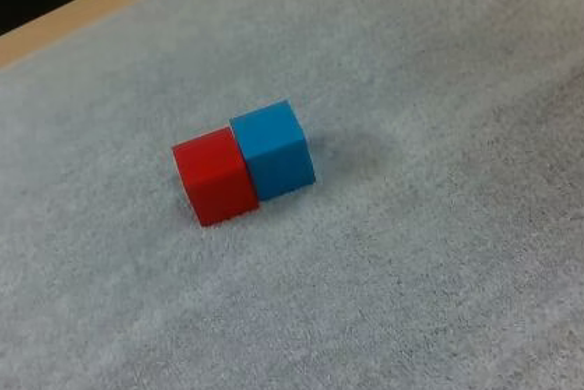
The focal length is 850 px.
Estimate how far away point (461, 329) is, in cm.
46.4
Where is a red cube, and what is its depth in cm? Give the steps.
Location: (211, 168)
Edges: (200, 137), (230, 217)
Apparent size = sqrt((230 - 200)^2 + (217 - 137)^2) = 85 px
Actual size: about 5.3 cm
Distance = focal length * actual size / apparent size = 850 * 5.3 / 85 = 53.0 cm
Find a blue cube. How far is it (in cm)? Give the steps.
Location: (267, 133)
Edges: (259, 109), (289, 190)
Apparent size = sqrt((289 - 259)^2 + (190 - 109)^2) = 86 px
Actual size: about 5.4 cm
Distance = focal length * actual size / apparent size = 850 * 5.4 / 86 = 53.4 cm
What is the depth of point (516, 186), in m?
0.521
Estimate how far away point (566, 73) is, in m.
0.576
